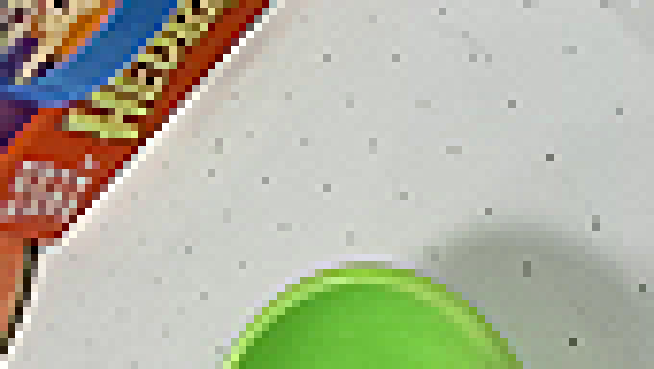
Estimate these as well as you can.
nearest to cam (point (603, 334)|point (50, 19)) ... point (603, 334)
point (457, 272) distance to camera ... 22.5 centimetres
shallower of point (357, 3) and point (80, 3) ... point (357, 3)
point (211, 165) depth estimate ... 32.9 centimetres
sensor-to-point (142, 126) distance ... 35.9 centimetres
